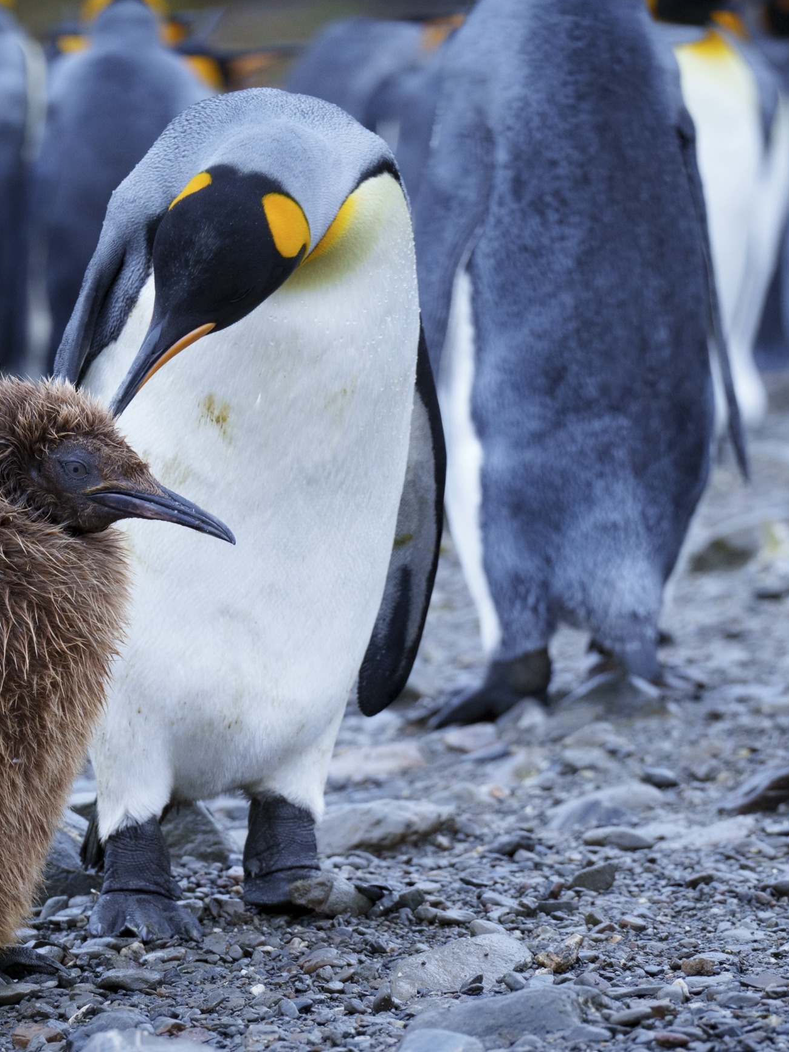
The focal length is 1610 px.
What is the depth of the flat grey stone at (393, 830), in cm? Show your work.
Edge pixels: (316, 836), (454, 813)
Real size ≈ 22.4 cm
Size in the image = √((454 - 316)² + (836 - 813)²) = 140 px
Distance from the camera = focal length · real size / size in the image = 1610 · 22.4 / 140 = 257.6 cm
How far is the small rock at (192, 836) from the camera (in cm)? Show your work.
Edge pixels: (163, 838), (228, 838)
Real size ≈ 10.5 cm
Size in the image = 228 - 163 = 65 px
Distance from the camera = focal length · real size / size in the image = 1610 · 10.5 / 65 = 260.1 cm
